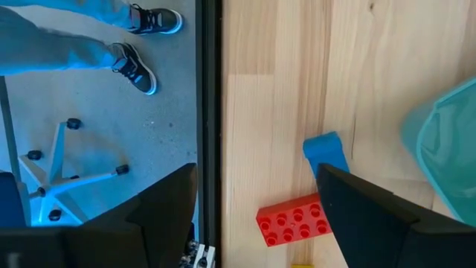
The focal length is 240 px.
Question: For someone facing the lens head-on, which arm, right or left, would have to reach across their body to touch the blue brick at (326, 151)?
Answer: right

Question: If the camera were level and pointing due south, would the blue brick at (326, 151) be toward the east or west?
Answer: west

